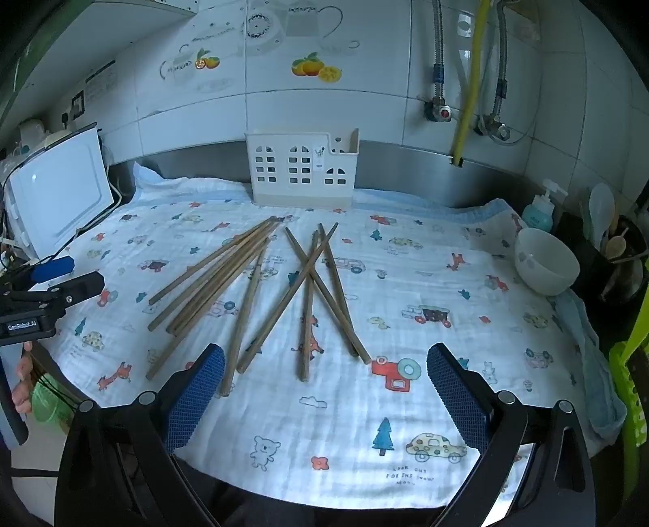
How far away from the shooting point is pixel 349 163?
38.8 cm

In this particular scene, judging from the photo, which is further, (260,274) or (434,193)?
(434,193)

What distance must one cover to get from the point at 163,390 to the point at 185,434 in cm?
1.7

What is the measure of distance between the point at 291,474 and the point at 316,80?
0.582 metres

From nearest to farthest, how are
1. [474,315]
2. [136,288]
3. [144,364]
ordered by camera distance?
[144,364], [474,315], [136,288]

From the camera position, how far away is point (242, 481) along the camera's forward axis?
0.414 feet

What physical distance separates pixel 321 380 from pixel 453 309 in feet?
0.565

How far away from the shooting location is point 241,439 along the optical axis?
0.502ft

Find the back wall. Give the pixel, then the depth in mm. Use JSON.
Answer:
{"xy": [328, 111], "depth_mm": 424}

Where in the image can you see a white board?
(61, 195)

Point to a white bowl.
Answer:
(546, 260)

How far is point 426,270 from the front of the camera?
0.313m

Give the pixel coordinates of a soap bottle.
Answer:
(540, 211)

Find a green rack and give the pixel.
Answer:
(633, 385)

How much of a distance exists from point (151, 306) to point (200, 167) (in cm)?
39.1

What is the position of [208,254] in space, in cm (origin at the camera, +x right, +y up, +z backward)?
(-16.4, 3.1, -33.0)

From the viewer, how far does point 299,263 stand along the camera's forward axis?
0.315 m

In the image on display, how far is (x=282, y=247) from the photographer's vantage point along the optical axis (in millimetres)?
342

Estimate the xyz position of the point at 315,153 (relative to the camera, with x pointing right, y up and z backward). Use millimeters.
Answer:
(-12, 200, -374)

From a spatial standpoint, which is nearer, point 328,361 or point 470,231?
point 328,361

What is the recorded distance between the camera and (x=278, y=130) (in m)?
0.458

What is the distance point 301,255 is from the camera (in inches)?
12.67
